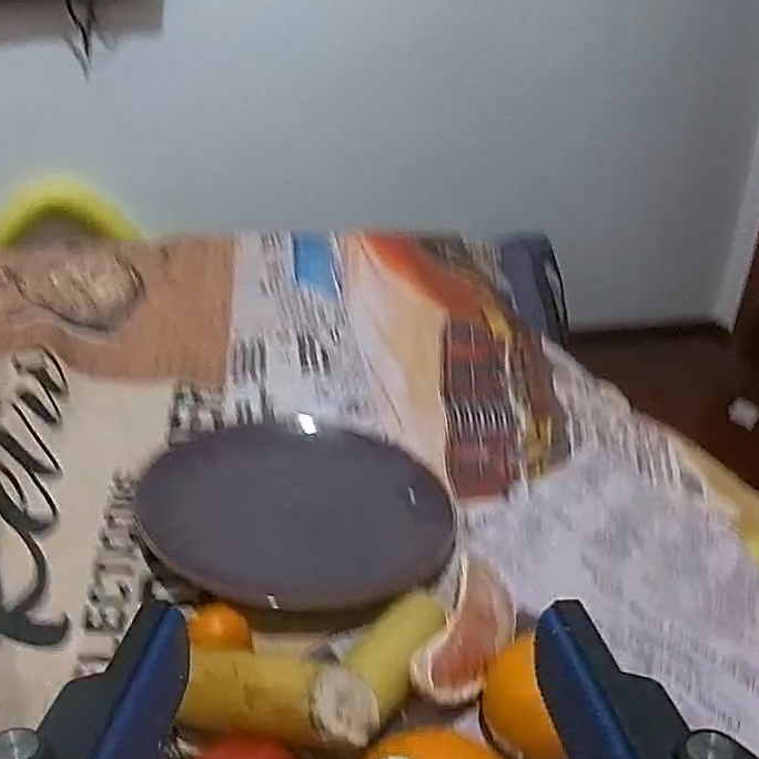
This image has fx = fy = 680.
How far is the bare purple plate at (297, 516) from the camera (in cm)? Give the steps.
Physical size ≈ 19.0 cm
Edges: (137, 520), (453, 507)
Size in the image = √((453 - 137)² + (520 - 507)²) = 316 px
Depth = focal length · physical size / size in the image = 680 · 19.0 / 316 = 40.9 cm
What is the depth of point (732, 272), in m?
2.099
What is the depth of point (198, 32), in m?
1.167
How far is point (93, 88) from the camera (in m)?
1.150
